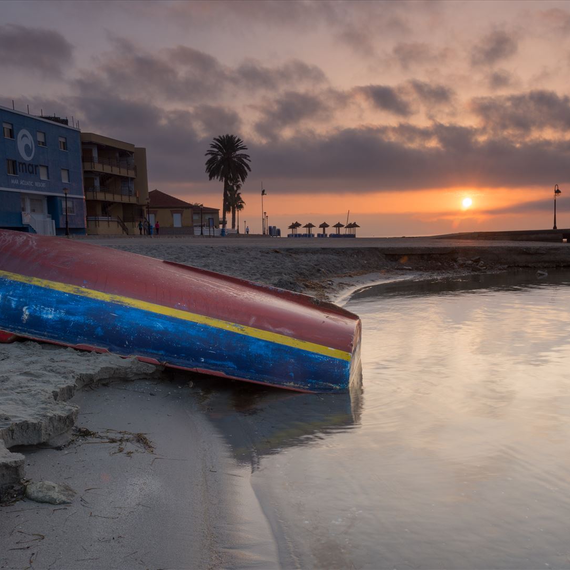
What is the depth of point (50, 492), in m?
2.703
